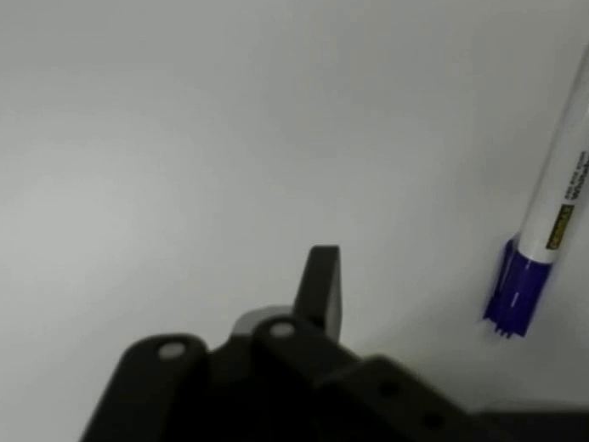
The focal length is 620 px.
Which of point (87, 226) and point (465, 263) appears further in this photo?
point (87, 226)

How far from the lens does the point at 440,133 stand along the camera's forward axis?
9.41 inches

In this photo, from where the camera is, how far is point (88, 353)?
1.072 feet

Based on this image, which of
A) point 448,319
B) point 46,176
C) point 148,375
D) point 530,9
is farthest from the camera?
point 46,176

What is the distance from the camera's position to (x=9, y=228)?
0.31 m

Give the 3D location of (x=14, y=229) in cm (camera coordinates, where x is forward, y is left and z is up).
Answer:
(30.8, 12.5, -0.4)

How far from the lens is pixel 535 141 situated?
0.756 ft

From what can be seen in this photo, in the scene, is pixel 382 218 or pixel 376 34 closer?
pixel 376 34

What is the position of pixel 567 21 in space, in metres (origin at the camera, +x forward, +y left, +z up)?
(0.211, -0.098, 0.072)

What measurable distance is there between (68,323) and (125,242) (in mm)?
57

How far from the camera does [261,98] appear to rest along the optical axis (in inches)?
9.95

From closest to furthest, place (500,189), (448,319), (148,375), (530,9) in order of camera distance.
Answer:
(148,375)
(530,9)
(500,189)
(448,319)

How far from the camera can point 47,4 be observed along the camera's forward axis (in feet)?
0.85

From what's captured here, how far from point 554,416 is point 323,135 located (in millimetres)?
175

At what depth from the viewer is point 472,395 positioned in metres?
0.28

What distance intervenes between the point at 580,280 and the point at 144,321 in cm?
20.0

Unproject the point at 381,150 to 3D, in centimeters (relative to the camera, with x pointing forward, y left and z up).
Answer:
(24.8, -3.5, 2.9)

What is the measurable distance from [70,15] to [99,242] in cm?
9.9

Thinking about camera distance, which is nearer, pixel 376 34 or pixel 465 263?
pixel 376 34

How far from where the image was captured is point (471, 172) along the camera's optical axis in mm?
242

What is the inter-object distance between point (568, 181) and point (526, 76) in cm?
4.3

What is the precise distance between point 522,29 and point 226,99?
11.9 cm

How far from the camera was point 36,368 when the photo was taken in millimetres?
338
